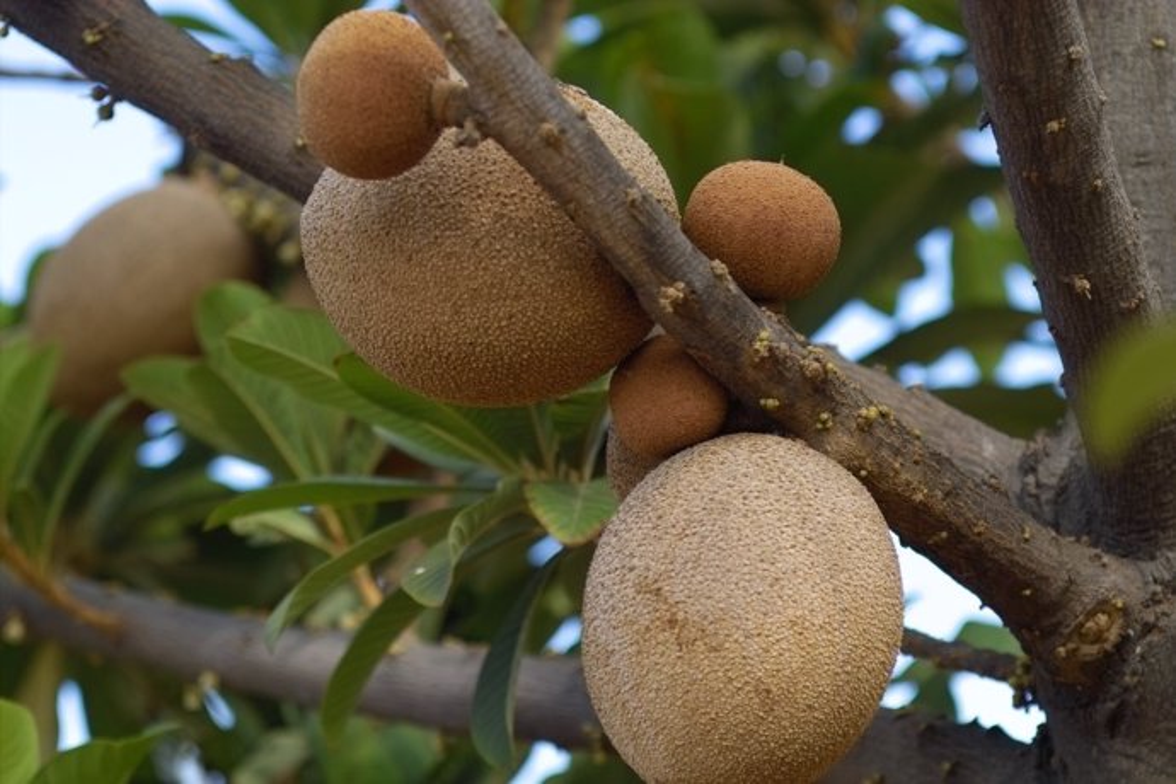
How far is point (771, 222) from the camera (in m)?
1.263
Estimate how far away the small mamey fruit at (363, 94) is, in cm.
116.0
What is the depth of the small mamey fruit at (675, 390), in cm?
125.7
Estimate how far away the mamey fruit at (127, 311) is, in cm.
230.5
